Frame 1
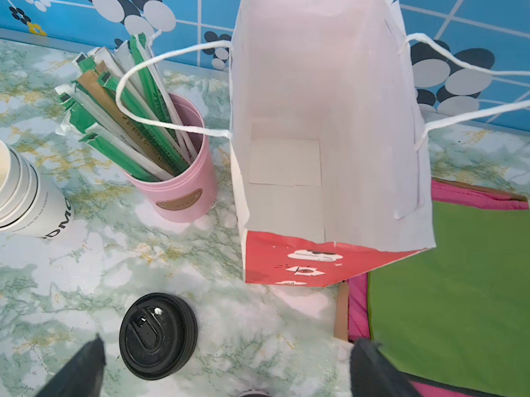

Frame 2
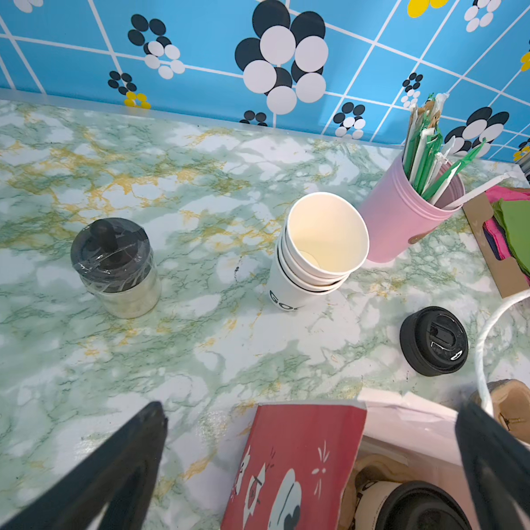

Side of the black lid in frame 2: right.
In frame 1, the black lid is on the left.
